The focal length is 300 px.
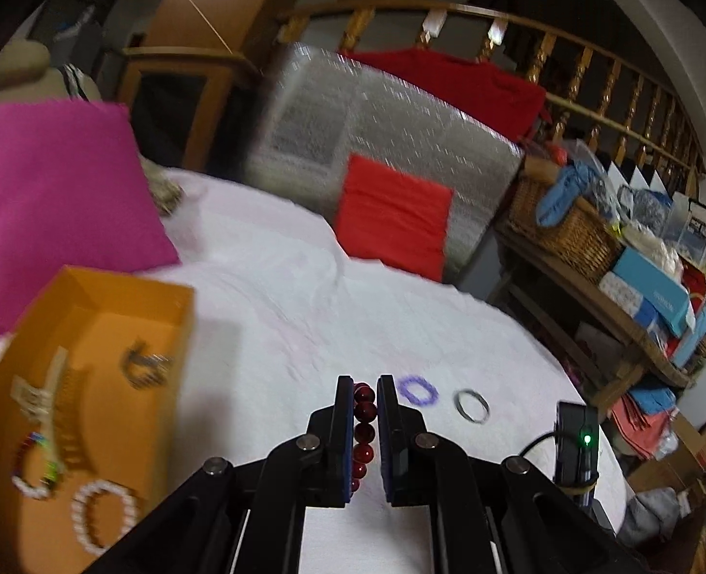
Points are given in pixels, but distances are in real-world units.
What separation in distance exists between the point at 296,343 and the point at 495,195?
1027mm

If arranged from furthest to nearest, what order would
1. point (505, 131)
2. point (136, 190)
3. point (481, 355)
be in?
point (505, 131)
point (481, 355)
point (136, 190)

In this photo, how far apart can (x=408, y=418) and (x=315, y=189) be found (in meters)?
1.050

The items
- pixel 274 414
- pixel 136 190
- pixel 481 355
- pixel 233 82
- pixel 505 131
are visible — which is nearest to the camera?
pixel 274 414

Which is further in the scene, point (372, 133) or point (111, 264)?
point (372, 133)

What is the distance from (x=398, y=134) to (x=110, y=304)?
3.238 ft

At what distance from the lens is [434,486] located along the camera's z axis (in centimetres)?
6.2

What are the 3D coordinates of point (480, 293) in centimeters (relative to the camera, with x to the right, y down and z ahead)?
(60.7, 2.3, 132.5)

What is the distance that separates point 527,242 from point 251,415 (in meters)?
1.023

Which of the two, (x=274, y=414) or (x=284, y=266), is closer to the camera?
(x=274, y=414)

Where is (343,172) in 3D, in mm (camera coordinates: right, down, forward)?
(-34, -416, 1020)

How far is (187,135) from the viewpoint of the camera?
0.712 metres

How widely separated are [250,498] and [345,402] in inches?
1.84

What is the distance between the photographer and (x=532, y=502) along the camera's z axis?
0.047 m

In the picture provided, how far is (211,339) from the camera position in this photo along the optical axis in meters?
0.332

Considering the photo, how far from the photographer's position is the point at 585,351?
83.4cm

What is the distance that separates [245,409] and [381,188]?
0.850 meters

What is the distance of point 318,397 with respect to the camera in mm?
321

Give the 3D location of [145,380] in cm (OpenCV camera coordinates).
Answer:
(-21.2, 9.0, 23.8)

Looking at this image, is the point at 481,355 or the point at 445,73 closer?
the point at 481,355

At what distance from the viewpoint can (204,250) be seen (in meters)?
0.549

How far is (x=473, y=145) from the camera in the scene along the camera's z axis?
0.964m

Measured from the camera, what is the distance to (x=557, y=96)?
89.7 centimetres
